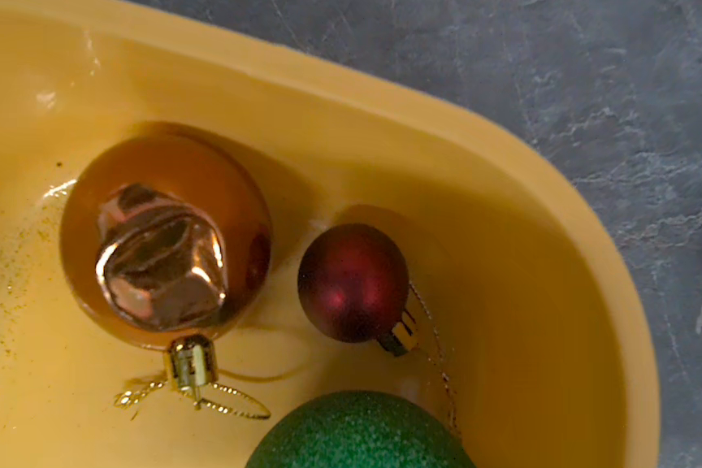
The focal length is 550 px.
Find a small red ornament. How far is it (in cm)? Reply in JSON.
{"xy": [352, 281], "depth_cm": 12.3}
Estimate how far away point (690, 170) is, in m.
0.154
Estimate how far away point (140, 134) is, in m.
0.132
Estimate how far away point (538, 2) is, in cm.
15.5
